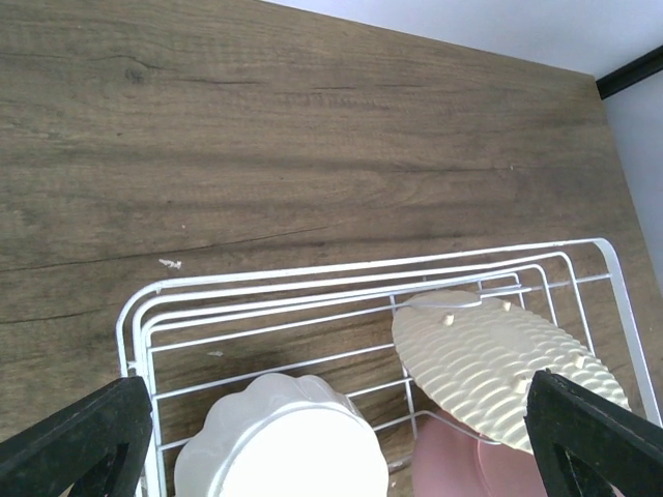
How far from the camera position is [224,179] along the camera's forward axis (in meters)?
0.32

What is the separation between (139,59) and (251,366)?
0.807 ft

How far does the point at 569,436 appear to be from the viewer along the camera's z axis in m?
0.08

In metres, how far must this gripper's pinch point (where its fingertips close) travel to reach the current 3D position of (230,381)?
0.20

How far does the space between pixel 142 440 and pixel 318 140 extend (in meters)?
0.32

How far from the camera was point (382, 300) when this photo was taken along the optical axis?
1.209 feet

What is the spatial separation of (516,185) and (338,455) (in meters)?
0.41

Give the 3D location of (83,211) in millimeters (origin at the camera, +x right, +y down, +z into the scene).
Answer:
(-166, -26, 264)

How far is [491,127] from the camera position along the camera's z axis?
512 millimetres

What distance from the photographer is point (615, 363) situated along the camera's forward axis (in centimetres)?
53.7

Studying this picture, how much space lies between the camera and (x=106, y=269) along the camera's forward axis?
0.26 m

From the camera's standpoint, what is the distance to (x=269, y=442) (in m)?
0.23

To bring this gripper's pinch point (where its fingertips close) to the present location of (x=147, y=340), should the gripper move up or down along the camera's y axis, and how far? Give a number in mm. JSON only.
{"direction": "down", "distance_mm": 23}

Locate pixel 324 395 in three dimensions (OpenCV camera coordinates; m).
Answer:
(-0.007, 0.093, 0.263)

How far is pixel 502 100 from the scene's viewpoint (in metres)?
0.54

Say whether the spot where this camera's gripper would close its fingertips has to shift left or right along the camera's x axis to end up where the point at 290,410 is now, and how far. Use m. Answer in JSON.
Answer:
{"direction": "left", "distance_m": 0.027}

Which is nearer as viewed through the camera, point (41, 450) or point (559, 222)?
point (41, 450)

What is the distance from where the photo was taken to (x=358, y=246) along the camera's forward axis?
0.37m

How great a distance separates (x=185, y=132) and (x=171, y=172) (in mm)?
36

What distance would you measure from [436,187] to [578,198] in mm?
282

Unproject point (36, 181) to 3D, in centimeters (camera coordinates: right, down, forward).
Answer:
(-19.0, -4.5, 25.5)

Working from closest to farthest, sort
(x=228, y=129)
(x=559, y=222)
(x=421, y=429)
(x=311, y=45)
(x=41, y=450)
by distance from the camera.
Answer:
(x=41, y=450) → (x=228, y=129) → (x=421, y=429) → (x=311, y=45) → (x=559, y=222)

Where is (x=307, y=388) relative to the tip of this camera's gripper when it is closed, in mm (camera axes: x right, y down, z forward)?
(-19, 55, 169)

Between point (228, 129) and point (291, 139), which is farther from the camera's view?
point (291, 139)

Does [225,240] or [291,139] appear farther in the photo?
[291,139]

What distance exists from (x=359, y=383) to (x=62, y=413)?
28.7 centimetres

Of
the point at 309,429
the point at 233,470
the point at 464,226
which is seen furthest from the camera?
the point at 464,226
